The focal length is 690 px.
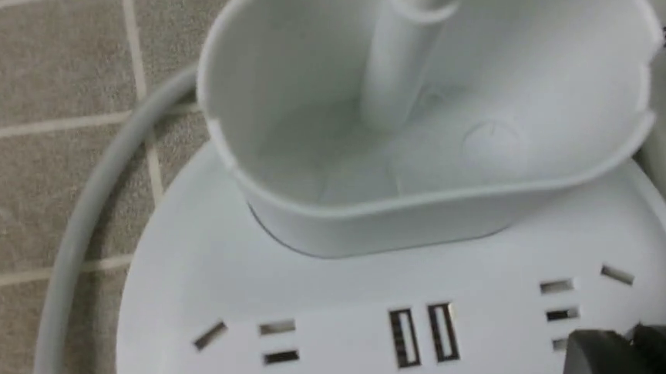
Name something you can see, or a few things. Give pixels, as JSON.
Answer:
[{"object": "cup holder", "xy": [428, 98]}]

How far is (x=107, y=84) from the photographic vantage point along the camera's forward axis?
0.188 metres

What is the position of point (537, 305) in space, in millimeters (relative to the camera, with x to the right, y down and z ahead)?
(45, 26, 151)

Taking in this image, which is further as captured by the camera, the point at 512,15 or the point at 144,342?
the point at 144,342

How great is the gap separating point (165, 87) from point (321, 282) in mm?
69

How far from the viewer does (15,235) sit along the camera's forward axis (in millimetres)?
179

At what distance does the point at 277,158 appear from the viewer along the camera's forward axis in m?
0.153

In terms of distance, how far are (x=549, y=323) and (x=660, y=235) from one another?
3.4cm

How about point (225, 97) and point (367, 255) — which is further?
point (367, 255)

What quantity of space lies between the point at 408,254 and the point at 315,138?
3.3 centimetres

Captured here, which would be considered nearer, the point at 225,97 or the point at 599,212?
the point at 225,97

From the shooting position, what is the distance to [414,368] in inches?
5.80

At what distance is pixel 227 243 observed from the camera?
152mm

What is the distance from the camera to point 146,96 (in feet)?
0.597

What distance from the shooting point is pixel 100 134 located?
0.185m

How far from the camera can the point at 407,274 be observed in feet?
0.497

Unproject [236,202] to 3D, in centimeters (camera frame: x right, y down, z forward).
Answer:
(-2.1, 0.3, 15.4)

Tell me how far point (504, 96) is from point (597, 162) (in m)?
0.054
